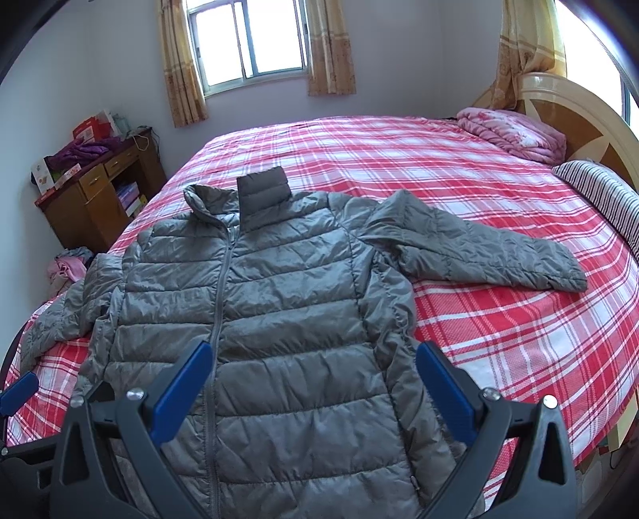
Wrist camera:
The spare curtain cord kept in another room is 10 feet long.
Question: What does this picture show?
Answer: A grey padded jacket is spread out on a bed with a red and white plaid cover, with two grippers with blue pads in front of it and a small wooden cabinet and windows behind.

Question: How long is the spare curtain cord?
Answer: 10 feet

Question: How far off is pixel x=385, y=115 from whoever took this picture?
Answer: Roughly 176.1 centimetres

Question: The stand-up collar at x=240, y=196 and the bed at x=499, y=331: distance?
Answer: Roughly 42.0 centimetres

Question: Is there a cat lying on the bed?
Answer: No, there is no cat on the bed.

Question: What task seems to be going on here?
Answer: Folding or laying out a jacket

Question: Could you figure out which of pixel x=232, y=76 and pixel x=457, y=337 is farther away?
Answer: Pixel x=232, y=76

Question: closer one? the stand-up collar at x=240, y=196 / the bed at x=499, y=331
Answer: The bed

